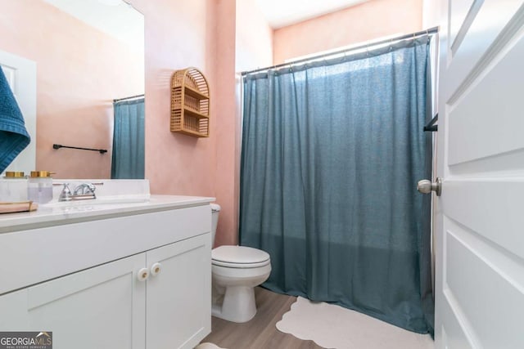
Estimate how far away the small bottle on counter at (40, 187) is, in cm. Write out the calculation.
Edges: (40, 170), (40, 204)
Real span ≈ 13.4 cm
Apparent span = 204 − 170 = 34 px
Focal length ≈ 240 px
Depth = focal length × real span ÷ apparent span = 240 × 13.4 ÷ 34 = 94.6 cm
